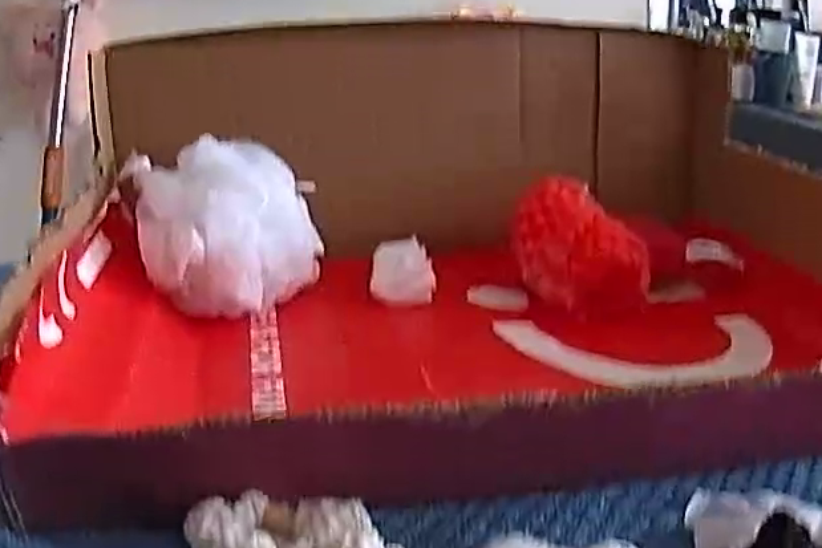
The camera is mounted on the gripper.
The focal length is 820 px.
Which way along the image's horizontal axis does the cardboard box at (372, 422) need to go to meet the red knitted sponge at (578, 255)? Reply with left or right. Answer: Right.
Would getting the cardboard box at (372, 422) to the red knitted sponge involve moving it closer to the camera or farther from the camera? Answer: Farther.
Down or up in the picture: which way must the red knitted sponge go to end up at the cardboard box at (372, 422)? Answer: Down.
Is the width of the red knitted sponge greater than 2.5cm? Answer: Yes.
